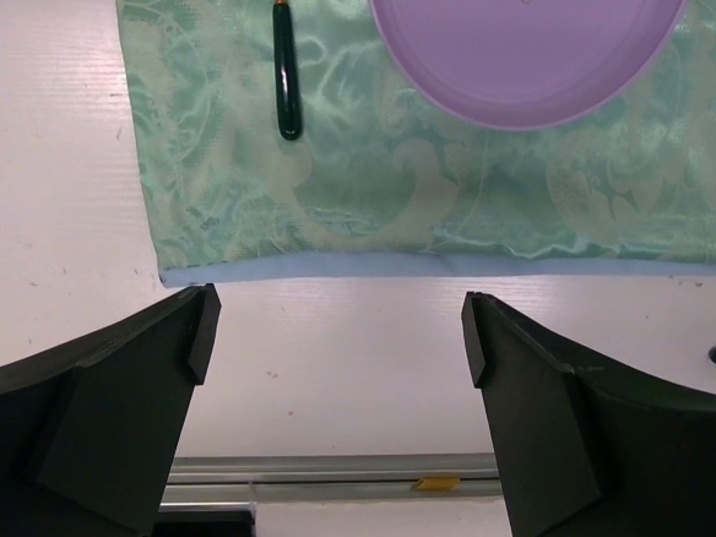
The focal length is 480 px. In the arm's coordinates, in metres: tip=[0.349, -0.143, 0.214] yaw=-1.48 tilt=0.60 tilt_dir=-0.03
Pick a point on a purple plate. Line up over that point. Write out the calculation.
Purple plate: pixel (519, 39)
Going straight down, the gripper lands at: (326, 191)
Offset right in the image ≈ 0.127 m
Offset up in the image ≈ 0.100 m
Image right, in the arm's axes = (cos(yaw), sin(yaw)) = (cos(-1.48), sin(-1.48)) = (0.091, -0.996)
Image up, in the arm's axes = (-sin(yaw), cos(yaw)) = (0.996, 0.091)
Move = offset right * image right + offset up * image up = 0.127 * (0.091, -0.996) + 0.100 * (0.996, 0.091) = (0.111, -0.117) m
Target = tip + move = (0.349, -0.143) + (0.111, -0.117) = (0.460, -0.260) m
Length of the move = sqrt(0.111^2 + (-0.117)^2) = 0.161 m
Already lined up (within 0.02 m)? 0.161 >= 0.02, so no
